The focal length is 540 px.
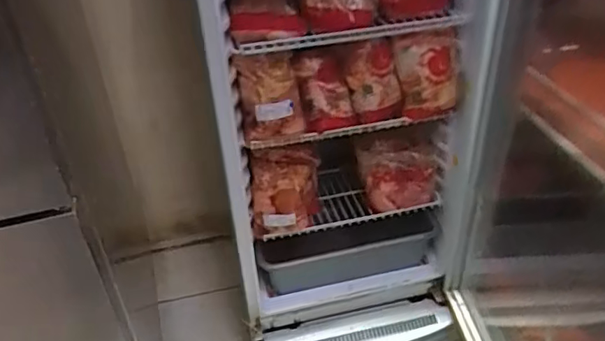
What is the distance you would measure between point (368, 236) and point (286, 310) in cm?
28.0

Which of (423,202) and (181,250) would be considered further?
(181,250)

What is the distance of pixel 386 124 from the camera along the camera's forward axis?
44.21 inches

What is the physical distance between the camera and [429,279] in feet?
4.605

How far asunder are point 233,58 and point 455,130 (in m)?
0.551

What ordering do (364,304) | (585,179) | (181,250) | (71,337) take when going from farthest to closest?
1. (181,250)
2. (364,304)
3. (585,179)
4. (71,337)

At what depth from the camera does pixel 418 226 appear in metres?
1.300

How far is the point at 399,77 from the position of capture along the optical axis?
1118mm

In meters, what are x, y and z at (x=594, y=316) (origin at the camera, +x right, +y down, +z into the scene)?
(0.727, 0.364, 1.343)

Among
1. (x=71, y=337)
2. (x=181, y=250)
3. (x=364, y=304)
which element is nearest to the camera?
(x=71, y=337)

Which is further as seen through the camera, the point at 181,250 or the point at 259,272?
the point at 181,250

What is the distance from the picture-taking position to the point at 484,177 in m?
1.277

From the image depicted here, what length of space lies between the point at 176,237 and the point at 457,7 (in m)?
1.336

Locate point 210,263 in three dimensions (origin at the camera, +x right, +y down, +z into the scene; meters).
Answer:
(-0.334, 0.339, 1.963)

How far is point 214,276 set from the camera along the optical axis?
191.7 centimetres

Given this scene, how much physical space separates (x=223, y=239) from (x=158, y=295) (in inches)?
11.78

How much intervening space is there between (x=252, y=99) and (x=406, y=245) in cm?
56.1

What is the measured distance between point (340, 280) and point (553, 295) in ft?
1.770

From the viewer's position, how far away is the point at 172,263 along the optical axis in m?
1.967

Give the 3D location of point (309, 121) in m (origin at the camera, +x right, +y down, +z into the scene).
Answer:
(0.013, -0.096, 1.064)

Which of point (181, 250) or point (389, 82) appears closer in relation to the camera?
point (389, 82)

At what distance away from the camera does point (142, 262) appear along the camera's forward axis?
200.9 centimetres

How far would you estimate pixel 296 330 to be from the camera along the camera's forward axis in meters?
1.340
